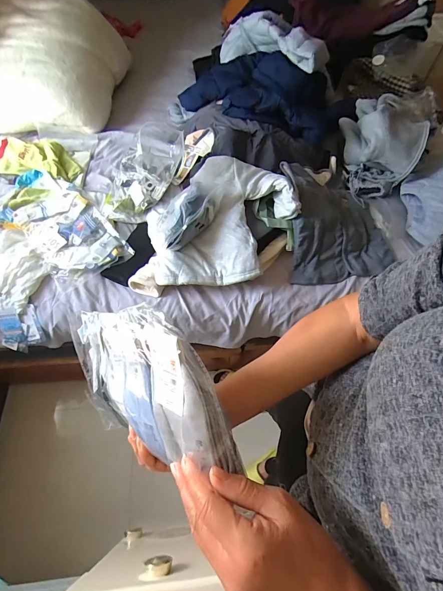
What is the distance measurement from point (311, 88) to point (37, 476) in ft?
6.556

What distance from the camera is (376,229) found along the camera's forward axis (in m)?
1.012

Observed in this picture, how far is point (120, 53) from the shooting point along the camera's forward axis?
4.251ft

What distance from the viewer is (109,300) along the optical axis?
88.5 cm

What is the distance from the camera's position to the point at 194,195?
82.7cm

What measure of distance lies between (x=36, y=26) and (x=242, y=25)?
742mm

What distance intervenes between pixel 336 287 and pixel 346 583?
793 millimetres

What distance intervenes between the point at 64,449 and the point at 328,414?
1.514 metres

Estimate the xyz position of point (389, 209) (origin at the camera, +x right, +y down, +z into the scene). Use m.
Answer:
(0.585, -0.299, 1.035)

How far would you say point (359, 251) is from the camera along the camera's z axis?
96.3cm

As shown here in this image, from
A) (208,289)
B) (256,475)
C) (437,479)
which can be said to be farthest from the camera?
(256,475)

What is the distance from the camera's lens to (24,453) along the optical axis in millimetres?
1301

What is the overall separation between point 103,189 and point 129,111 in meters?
0.615

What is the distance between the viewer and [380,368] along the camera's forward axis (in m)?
0.233

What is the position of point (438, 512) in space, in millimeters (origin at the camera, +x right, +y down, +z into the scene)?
(124, 123, 170)

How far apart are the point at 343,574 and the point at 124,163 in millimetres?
972

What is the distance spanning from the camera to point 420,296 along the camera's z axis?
25.7 centimetres

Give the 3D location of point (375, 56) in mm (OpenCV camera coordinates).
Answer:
(705, -1093, 1359)

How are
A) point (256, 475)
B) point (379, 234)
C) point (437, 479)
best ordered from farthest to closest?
point (256, 475)
point (379, 234)
point (437, 479)

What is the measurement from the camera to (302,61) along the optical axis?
104.7 centimetres

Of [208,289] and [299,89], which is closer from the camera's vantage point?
[208,289]

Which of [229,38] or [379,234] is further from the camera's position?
[229,38]

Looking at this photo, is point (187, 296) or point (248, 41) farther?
point (248, 41)
